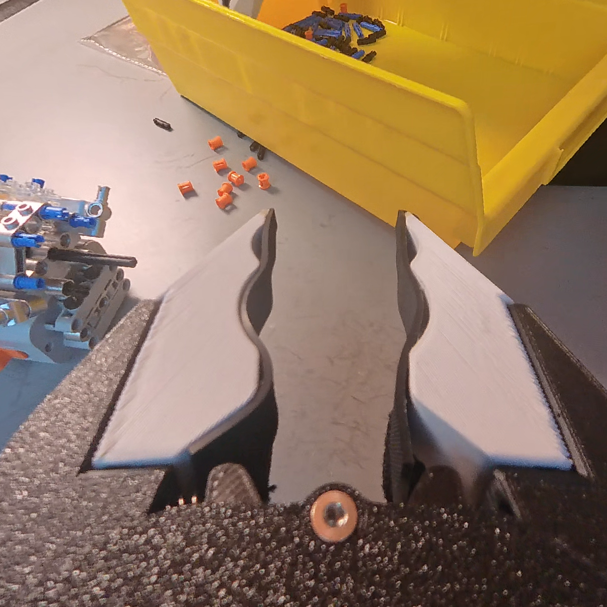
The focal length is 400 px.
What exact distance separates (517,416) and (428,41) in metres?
0.350

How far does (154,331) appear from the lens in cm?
9.1

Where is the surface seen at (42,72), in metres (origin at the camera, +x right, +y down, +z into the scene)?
(-0.225, -0.204, 0.356)

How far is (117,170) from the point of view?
0.918 ft

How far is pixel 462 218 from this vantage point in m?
0.170

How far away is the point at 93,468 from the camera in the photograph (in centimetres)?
6.8

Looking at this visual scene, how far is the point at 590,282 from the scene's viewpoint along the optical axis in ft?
0.681

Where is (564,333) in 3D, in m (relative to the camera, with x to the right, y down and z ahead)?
(0.132, 0.014, 0.193)

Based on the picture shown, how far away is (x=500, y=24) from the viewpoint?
0.272m

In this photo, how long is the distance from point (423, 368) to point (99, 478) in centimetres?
5.6

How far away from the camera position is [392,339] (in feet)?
0.654

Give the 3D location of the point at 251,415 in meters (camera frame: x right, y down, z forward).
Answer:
(-0.008, 0.018, 0.073)

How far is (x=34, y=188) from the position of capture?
0.591ft

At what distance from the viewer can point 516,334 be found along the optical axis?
83mm
